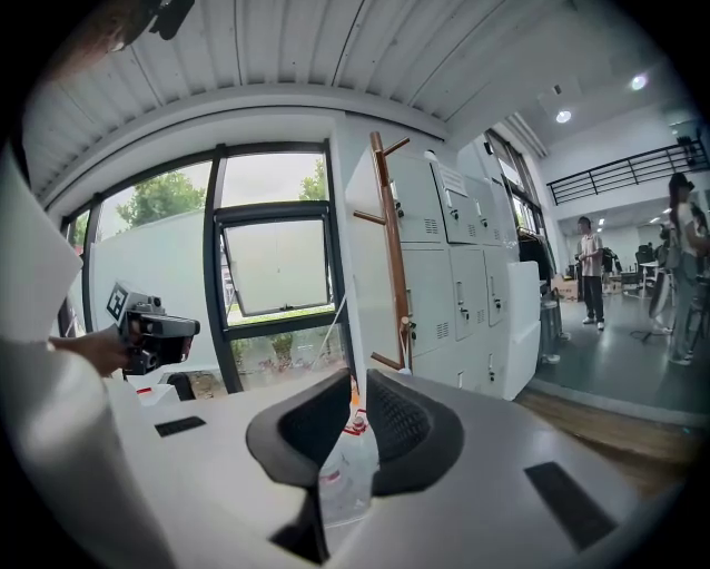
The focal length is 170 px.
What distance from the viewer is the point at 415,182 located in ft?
2.168

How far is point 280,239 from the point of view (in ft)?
4.207

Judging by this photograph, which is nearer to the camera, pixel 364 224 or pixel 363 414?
pixel 364 224

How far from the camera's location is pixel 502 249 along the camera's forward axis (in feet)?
2.839

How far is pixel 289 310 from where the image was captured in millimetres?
1490

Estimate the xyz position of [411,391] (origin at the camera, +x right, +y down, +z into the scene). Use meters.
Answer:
(0.030, 0.057, 0.078)

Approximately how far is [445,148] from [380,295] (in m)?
1.949

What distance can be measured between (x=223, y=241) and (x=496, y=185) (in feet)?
7.316

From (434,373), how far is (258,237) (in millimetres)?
1475

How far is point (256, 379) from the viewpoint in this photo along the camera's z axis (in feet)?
4.052

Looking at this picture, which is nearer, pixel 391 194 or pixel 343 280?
pixel 391 194

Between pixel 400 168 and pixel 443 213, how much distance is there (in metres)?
0.281

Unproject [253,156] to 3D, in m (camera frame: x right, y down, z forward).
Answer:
(-0.928, -1.168, 1.178)

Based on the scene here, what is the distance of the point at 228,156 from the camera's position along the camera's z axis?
3.588ft

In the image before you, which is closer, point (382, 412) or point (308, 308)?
point (382, 412)

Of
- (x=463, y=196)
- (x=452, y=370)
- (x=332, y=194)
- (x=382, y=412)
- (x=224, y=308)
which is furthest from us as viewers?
(x=332, y=194)

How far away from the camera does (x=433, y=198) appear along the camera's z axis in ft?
2.246

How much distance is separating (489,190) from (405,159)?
28.11 inches

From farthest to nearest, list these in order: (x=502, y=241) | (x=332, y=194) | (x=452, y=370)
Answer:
(x=332, y=194)
(x=502, y=241)
(x=452, y=370)

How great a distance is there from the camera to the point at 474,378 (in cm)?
74.4

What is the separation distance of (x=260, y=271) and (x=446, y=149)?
2288mm

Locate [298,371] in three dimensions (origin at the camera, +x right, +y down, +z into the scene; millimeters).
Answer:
(-510, 786, 1383)

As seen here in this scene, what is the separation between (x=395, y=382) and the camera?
90 mm
